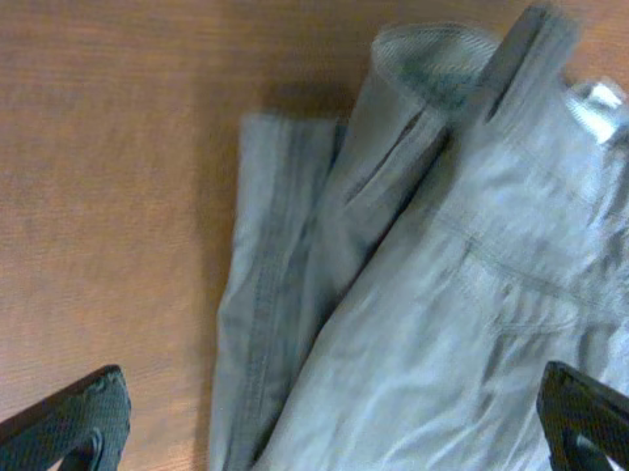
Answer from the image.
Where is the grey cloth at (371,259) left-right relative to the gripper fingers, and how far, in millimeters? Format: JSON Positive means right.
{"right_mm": 18}
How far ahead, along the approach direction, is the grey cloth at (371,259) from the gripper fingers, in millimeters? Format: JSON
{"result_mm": 121}
